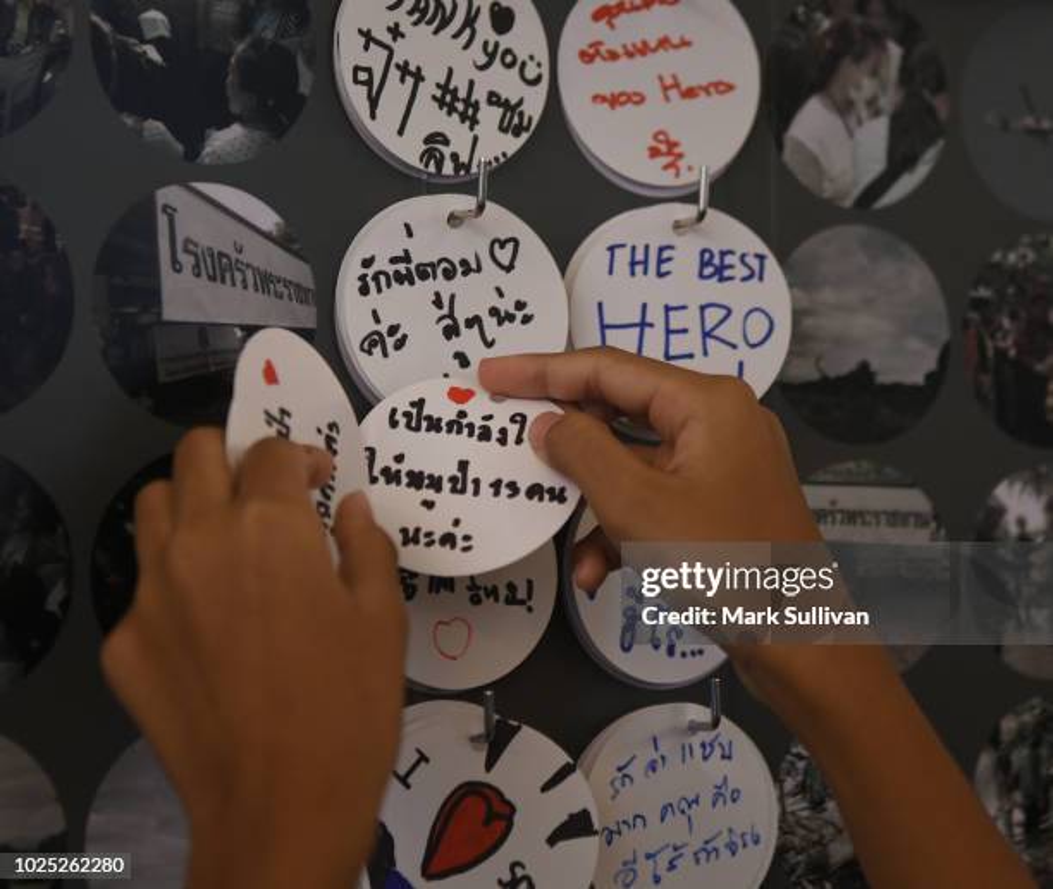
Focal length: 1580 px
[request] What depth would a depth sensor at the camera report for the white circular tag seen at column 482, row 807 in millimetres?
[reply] 633
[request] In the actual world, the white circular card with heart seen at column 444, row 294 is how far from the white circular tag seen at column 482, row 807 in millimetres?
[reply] 207
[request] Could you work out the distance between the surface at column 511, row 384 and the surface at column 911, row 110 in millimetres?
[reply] 260
